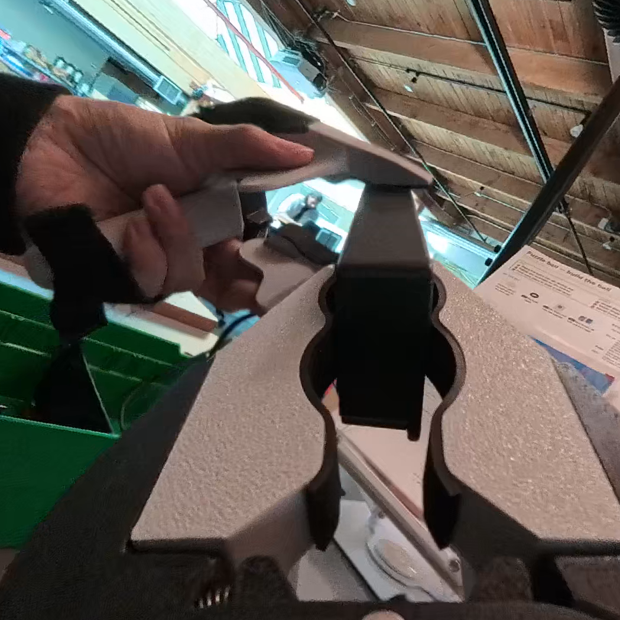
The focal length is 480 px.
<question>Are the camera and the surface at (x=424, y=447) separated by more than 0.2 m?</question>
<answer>yes</answer>
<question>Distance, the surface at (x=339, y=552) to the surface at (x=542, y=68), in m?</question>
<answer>4.278 m</answer>
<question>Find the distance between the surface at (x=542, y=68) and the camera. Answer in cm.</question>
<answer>365.1 cm</answer>
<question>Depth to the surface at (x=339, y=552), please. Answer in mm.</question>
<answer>559 mm</answer>
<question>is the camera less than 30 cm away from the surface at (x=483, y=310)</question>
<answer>yes</answer>
